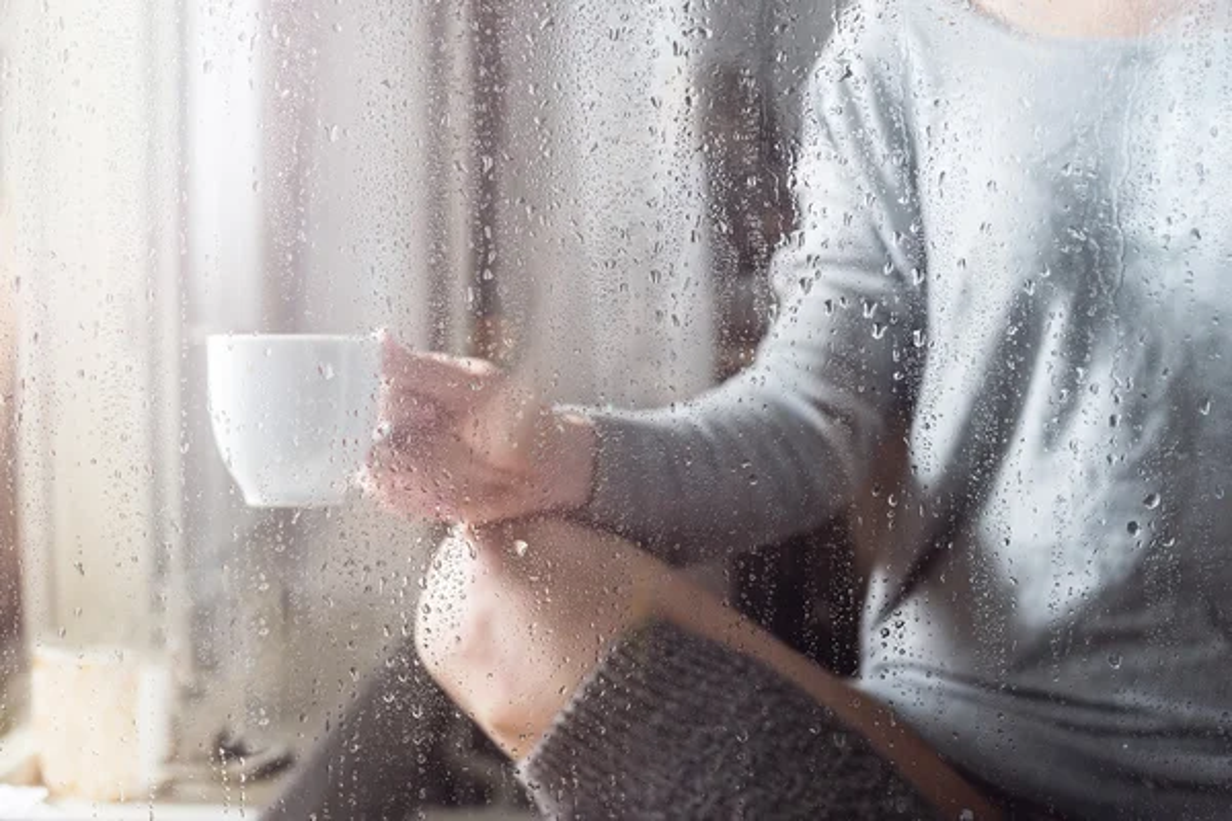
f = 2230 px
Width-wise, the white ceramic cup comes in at 8.5 cm.
